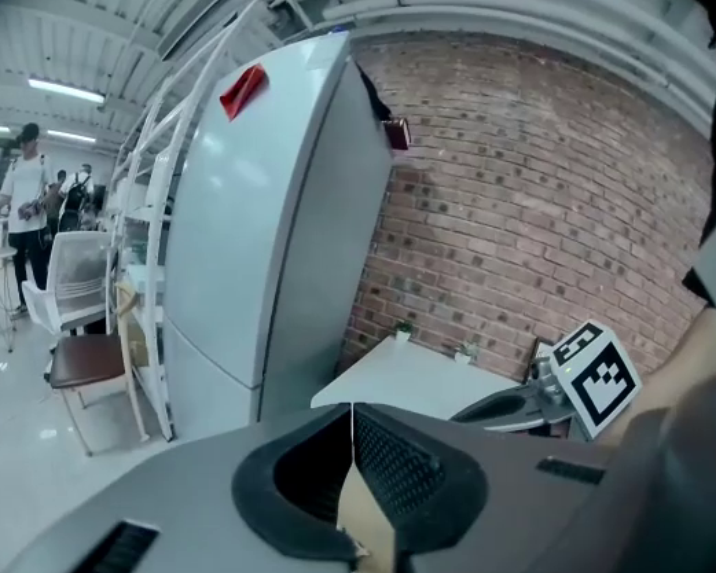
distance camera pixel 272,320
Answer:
43.4 centimeters
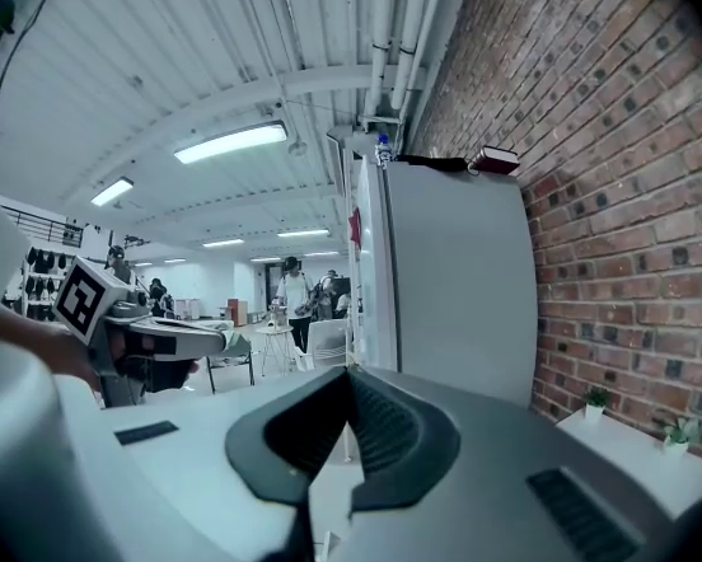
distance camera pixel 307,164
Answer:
242.8 centimeters
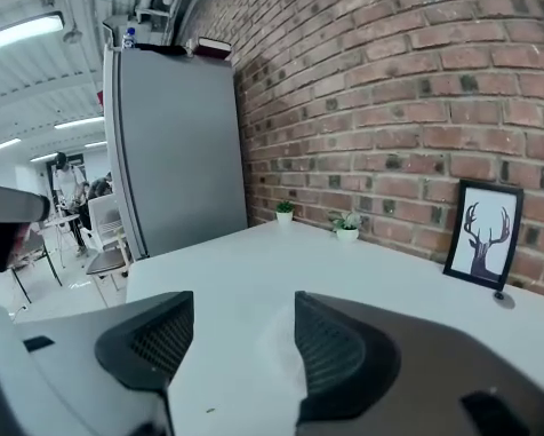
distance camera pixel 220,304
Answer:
30.0 centimeters
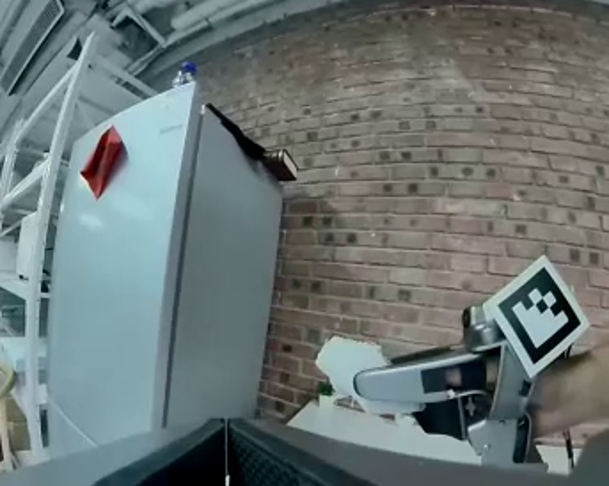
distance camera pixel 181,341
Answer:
47.7 centimeters
